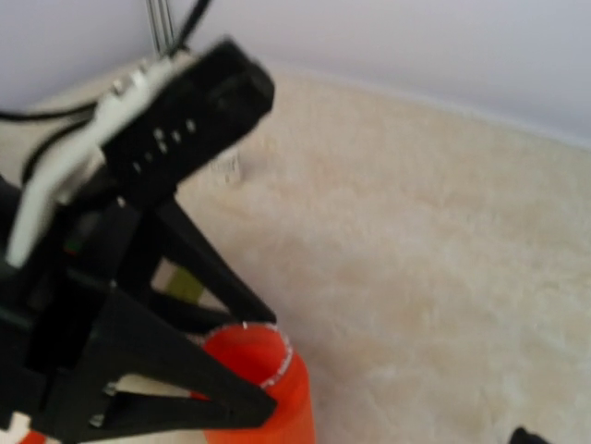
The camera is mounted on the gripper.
What depth does the camera see the point at (421, 191) at (metres)?
Answer: 0.459
What depth does the camera see the point at (330, 56) at (metres)?
Answer: 0.722
What depth does the camera see the point at (483, 73) at (metres)?
Answer: 0.583
What depth does the camera see the point at (349, 383) at (metres)?
Answer: 0.296
What depth does the camera see the point at (541, 260) at (metres)?
Answer: 0.371
What depth does the camera see the point at (13, 101) at (metres)?
Answer: 0.735
So how far away from us is the point at (397, 242) in this picture (metres)?
Answer: 0.402
